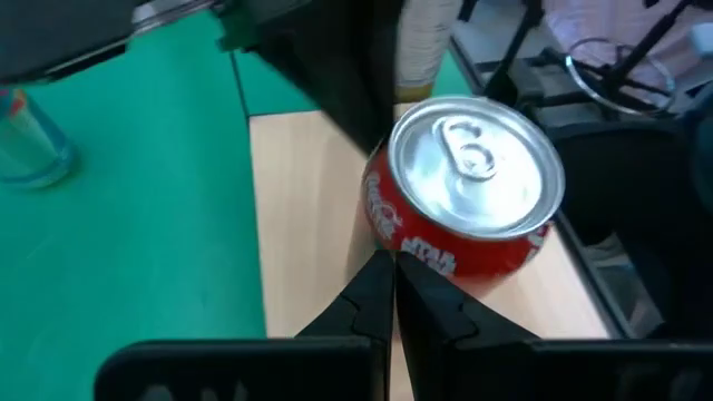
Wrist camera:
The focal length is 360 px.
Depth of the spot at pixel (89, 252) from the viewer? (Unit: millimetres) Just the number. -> 247
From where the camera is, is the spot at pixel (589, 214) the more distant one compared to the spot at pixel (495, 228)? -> Yes
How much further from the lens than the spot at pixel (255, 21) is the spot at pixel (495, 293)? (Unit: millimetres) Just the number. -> 104
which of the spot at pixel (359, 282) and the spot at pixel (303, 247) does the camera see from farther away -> spot at pixel (303, 247)
